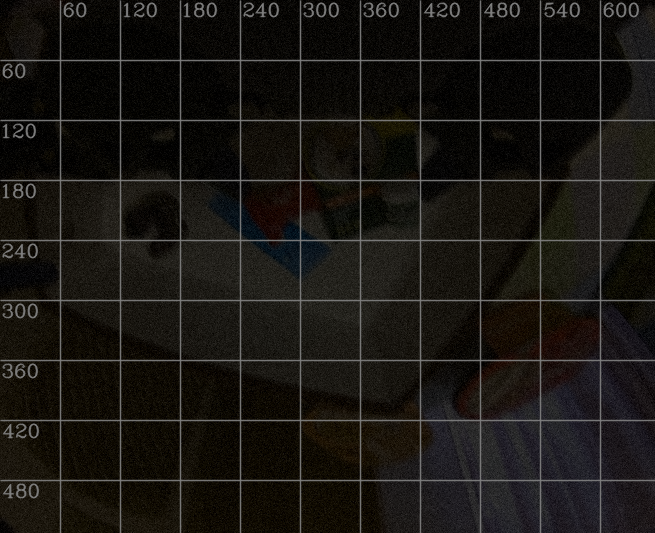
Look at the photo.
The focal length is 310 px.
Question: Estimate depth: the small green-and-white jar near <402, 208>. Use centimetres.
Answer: 24 cm

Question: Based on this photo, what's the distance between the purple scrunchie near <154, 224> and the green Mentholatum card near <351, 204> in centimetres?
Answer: 18 cm

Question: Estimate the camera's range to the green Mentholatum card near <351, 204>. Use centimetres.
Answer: 26 cm

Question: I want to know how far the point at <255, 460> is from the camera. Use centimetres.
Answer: 56 cm

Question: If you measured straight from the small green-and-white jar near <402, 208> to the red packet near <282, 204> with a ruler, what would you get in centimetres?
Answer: 10 cm

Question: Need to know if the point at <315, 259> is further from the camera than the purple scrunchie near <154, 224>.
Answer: yes

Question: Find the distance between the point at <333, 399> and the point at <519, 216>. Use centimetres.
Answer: 20 cm

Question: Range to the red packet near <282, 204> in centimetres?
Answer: 23 cm

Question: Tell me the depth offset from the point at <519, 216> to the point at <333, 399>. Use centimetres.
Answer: 6 cm

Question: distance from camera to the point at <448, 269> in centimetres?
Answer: 25 cm

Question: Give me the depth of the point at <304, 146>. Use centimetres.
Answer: 22 cm

